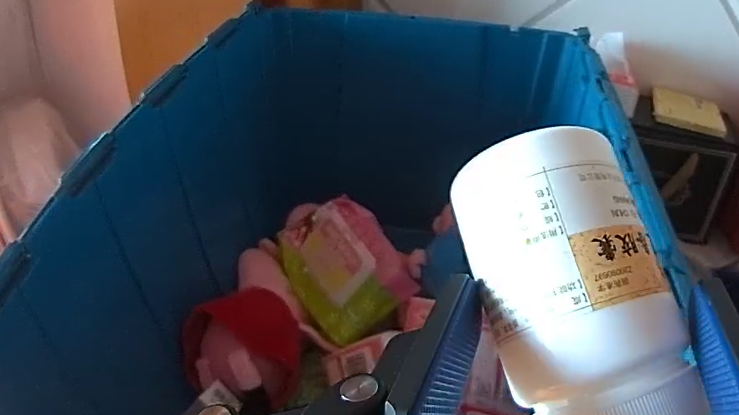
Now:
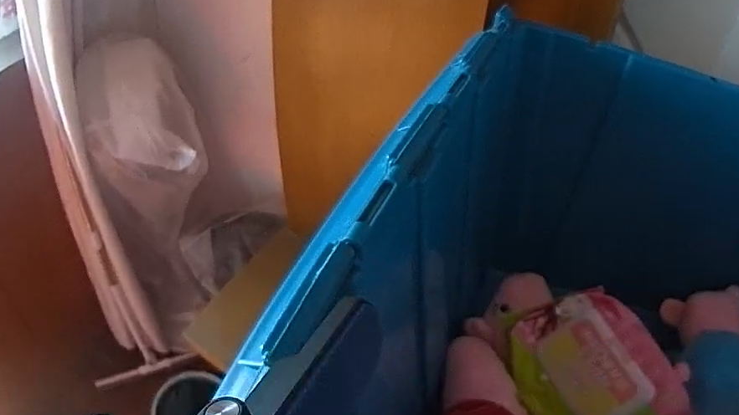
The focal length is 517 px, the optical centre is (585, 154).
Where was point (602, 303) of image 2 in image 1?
[343, 205]
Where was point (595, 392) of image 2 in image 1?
[336, 271]
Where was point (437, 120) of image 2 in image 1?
[178, 73]
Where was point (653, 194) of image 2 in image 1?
[394, 122]
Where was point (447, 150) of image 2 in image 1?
[189, 92]
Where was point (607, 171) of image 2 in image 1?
[354, 110]
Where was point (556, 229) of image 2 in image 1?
[333, 168]
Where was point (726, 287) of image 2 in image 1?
hidden
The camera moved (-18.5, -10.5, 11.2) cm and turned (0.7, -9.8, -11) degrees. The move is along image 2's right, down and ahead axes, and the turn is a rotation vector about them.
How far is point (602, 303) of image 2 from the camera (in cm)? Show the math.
Match in image 1: (343, 205)
Lens distortion: too large to triangulate
Depth by eye: about 41.6 cm
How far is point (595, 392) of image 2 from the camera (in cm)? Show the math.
Match in image 1: (336, 271)
Lens distortion: too large to triangulate
Depth by eye: about 36.7 cm
